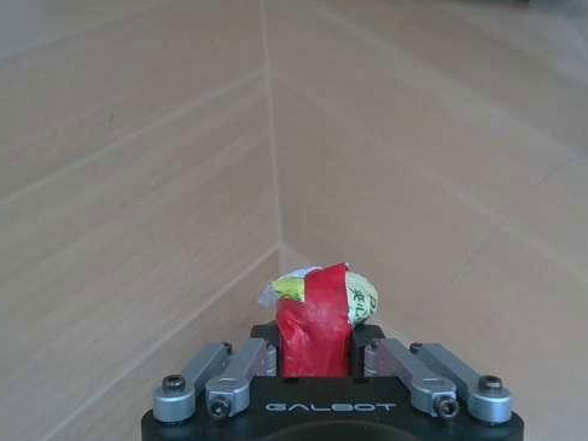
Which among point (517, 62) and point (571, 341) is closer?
point (571, 341)

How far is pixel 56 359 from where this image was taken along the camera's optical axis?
23.2 centimetres

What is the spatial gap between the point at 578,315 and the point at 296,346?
0.734 ft

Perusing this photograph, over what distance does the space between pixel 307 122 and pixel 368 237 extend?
0.120 metres

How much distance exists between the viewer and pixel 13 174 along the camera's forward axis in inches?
11.87

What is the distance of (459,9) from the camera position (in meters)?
0.580

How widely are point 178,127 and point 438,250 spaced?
0.209m

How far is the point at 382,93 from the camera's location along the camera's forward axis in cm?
43.2

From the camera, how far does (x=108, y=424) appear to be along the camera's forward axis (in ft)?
0.717

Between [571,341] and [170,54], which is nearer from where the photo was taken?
[571,341]

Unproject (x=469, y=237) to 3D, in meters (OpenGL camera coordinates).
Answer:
(0.124, -0.012, -0.334)

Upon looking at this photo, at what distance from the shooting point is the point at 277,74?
423 millimetres

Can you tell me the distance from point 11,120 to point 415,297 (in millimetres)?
303

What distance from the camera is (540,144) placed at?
0.423m

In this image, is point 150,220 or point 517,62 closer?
point 150,220

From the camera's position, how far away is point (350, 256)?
30.5 cm

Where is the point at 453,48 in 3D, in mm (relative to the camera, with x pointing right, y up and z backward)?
(172, 185, -511)
